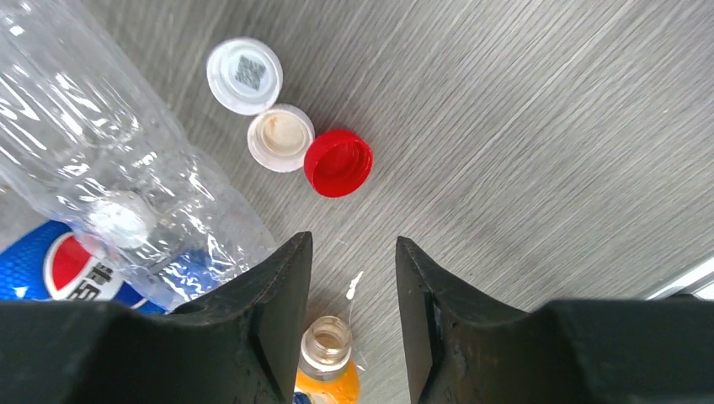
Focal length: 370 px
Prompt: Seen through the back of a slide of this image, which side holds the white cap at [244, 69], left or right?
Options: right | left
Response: right

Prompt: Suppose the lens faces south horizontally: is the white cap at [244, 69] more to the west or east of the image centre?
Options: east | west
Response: east

